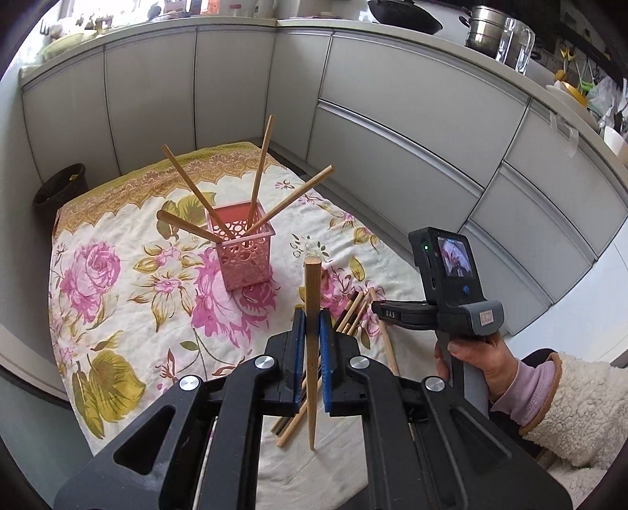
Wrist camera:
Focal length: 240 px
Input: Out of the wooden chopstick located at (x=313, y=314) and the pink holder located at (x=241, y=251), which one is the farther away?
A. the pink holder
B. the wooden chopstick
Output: A.
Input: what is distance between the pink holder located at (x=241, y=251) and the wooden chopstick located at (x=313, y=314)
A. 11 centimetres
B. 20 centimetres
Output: B.
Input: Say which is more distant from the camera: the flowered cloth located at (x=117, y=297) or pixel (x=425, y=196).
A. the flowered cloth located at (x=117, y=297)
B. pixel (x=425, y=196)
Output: B.
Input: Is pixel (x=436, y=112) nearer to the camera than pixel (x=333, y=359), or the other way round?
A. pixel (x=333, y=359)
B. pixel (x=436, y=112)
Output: A.
